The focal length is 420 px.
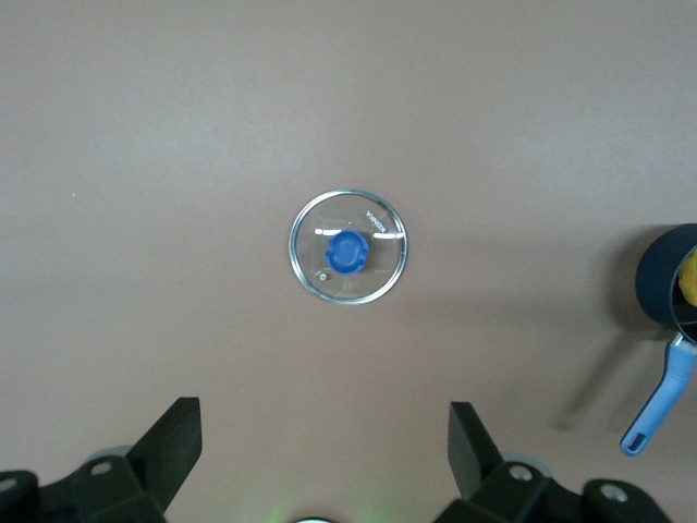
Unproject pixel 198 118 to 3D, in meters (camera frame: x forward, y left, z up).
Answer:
(0.601, 0.219, 0.212)

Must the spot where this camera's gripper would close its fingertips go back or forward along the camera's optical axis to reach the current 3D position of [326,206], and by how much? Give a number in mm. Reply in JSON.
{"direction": "forward", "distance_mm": 454}

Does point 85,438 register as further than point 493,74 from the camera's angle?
Yes

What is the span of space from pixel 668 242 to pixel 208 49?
69.3 centimetres

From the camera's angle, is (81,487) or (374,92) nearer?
(81,487)

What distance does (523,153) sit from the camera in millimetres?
597

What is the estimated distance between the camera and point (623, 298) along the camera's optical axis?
0.630 metres

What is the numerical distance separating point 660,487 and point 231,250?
0.786 m

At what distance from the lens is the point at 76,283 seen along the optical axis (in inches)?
25.63

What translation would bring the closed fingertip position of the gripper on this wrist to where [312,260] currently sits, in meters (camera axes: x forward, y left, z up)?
(0.470, 0.049, 0.070)

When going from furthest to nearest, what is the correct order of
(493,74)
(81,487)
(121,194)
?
(121,194), (493,74), (81,487)

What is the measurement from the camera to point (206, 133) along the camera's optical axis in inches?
23.81

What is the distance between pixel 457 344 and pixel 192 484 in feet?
1.650

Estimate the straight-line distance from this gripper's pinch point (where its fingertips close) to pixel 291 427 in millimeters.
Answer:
564

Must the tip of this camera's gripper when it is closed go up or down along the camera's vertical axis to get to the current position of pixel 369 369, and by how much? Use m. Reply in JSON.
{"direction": "down", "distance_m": 0.100}

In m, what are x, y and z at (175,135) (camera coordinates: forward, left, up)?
(0.607, 0.254, 0.189)

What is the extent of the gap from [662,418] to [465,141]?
18.37 inches

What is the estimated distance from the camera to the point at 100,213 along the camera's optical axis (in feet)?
2.067

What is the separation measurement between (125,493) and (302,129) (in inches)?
22.06

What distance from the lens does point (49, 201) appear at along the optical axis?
0.629m

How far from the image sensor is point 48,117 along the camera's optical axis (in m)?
0.607

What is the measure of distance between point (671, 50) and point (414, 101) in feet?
1.151

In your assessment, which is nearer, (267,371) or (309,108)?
(309,108)

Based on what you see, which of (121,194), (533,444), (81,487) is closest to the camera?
(81,487)

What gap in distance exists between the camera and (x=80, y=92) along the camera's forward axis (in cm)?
60.0

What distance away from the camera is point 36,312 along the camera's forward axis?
661 mm

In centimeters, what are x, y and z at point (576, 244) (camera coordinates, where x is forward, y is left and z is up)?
(61.7, -33.1, 3.2)
